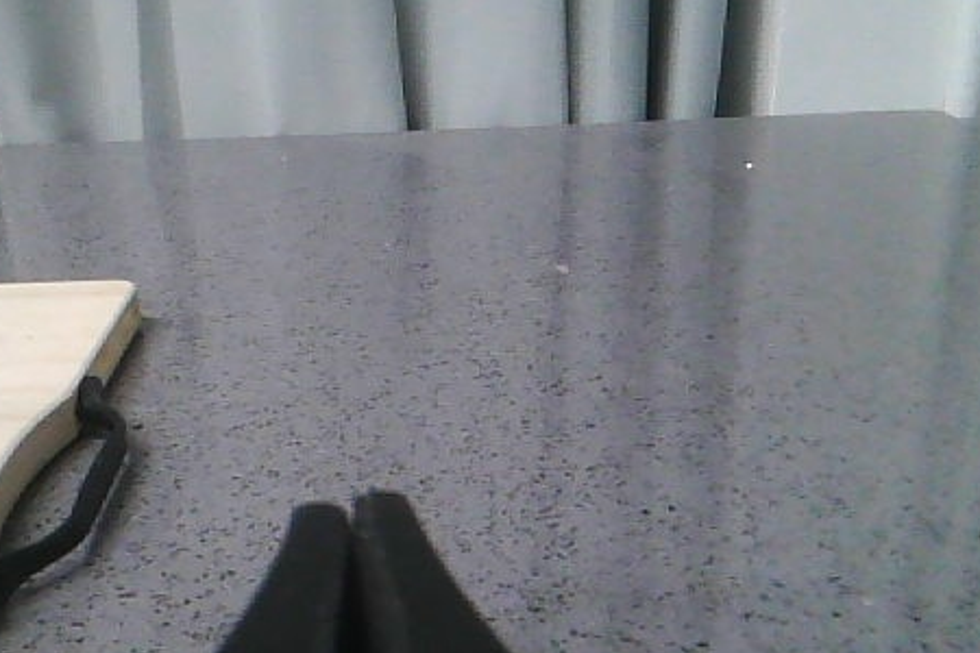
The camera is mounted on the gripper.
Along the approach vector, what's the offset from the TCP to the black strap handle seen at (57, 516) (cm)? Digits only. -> 16.6
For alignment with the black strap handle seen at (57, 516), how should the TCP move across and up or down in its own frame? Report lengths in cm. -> left: 8.4, down: 9.8
